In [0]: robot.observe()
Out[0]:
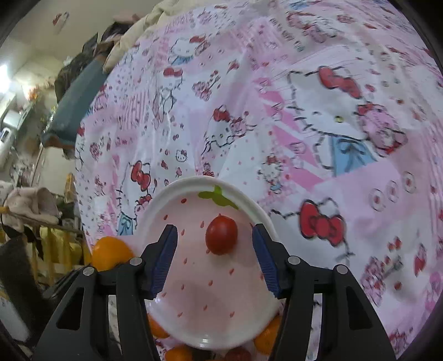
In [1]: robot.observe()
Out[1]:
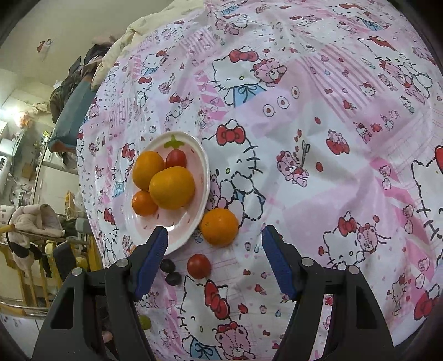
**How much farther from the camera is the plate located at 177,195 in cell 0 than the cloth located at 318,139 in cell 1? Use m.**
0.052 metres

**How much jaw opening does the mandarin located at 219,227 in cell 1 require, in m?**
0.042 metres

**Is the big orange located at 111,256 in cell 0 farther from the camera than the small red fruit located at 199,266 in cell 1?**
no

